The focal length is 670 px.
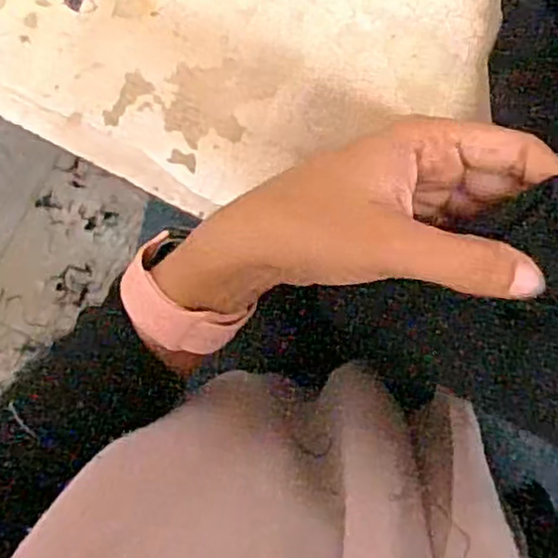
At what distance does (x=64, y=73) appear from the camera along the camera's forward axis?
404mm

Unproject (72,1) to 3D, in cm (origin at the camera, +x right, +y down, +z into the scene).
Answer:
(-13.0, -17.5, 40.3)

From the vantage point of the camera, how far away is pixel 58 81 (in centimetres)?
40.3

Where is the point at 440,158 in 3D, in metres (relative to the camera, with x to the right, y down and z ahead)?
(0.062, -0.047, 0.252)

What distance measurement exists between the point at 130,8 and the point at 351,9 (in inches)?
5.44

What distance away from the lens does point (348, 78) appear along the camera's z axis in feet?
1.271

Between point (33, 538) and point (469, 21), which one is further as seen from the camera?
point (469, 21)

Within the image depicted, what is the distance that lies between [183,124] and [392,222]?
0.615ft

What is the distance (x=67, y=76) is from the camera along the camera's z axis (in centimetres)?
40.5

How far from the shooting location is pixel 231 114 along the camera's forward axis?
393 millimetres

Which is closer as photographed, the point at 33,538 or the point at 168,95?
the point at 33,538

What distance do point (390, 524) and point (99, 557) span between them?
0.101m

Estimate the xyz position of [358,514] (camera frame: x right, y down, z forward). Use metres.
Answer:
(0.029, 0.082, 0.255)

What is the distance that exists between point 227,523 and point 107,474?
1.93 inches

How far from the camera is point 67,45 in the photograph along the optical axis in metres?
0.405

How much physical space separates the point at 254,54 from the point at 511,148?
19.9 cm

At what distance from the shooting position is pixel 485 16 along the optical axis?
380 mm

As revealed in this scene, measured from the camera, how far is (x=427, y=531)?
25.6 centimetres

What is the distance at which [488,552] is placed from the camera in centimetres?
25.2

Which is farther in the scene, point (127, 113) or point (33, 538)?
point (127, 113)

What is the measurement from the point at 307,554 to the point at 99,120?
0.279 m
